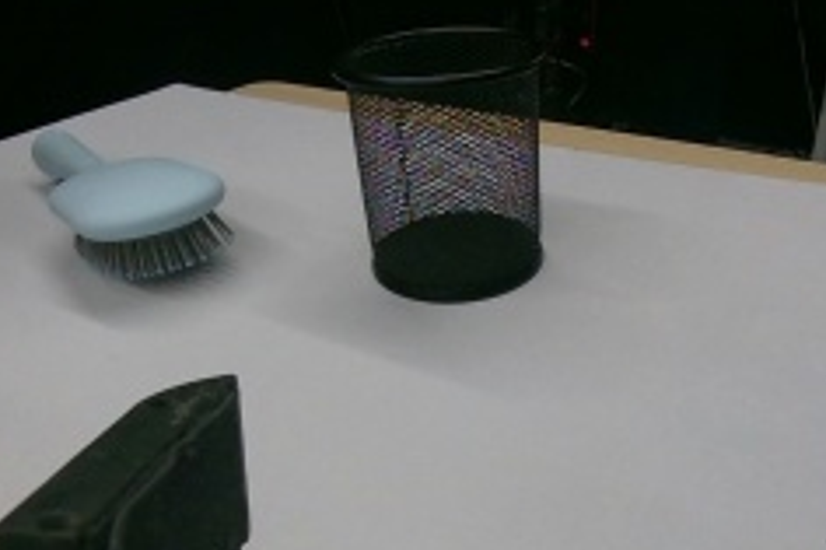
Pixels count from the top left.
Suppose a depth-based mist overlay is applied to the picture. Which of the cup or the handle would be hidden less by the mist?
the cup

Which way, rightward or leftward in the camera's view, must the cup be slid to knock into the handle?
leftward

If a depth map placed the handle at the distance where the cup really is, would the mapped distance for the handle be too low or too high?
too low

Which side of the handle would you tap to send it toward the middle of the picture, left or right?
left

